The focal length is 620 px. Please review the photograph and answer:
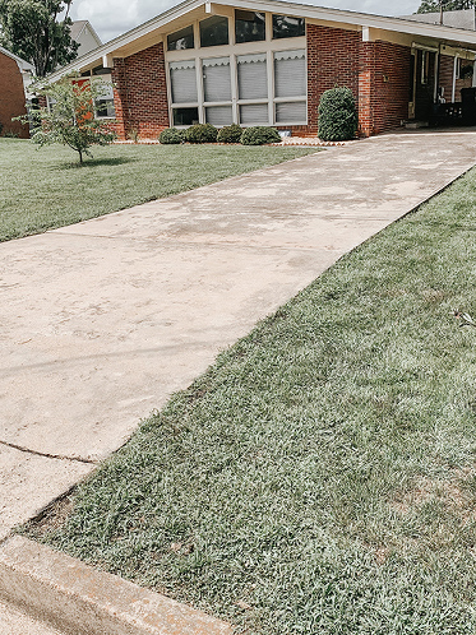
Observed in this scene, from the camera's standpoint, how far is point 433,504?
81.4 inches

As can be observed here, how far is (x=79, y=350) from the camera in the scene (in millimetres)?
3464

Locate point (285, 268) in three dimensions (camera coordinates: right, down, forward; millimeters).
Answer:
(365, -380, 4828)

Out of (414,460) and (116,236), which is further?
(116,236)

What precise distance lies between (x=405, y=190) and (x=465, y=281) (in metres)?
4.01

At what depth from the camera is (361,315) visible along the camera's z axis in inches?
147

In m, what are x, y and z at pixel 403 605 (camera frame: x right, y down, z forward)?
(0.44, 0.77, 1.67)

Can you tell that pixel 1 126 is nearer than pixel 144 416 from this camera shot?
No

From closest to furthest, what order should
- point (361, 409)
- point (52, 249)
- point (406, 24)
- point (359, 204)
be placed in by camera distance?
point (361, 409), point (52, 249), point (359, 204), point (406, 24)

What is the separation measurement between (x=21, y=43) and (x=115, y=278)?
37.6m

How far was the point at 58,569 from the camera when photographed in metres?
1.88

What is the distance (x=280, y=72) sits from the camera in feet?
57.0

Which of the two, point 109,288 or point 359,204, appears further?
point 359,204

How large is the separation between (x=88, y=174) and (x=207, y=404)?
911 centimetres

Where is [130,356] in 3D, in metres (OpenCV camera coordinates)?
(-0.58, 0.21, 3.35)

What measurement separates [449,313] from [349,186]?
531 cm

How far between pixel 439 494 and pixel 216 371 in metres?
1.29

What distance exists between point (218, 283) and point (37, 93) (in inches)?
345

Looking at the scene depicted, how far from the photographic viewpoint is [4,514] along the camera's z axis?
6.98 feet

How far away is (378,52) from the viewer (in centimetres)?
1609

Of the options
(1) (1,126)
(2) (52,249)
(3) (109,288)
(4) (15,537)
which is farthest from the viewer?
(1) (1,126)

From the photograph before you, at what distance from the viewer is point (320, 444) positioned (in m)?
2.42

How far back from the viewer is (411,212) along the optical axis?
6647 mm
